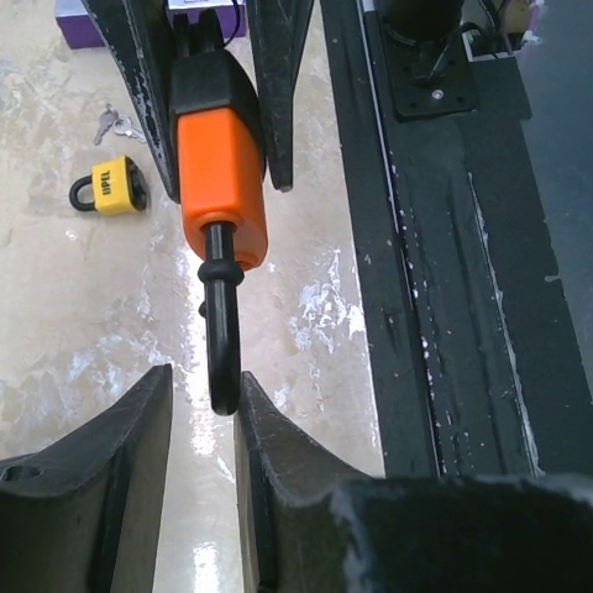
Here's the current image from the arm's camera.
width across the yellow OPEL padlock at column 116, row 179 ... 4.5 centimetres
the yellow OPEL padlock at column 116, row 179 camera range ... 41.7 centimetres
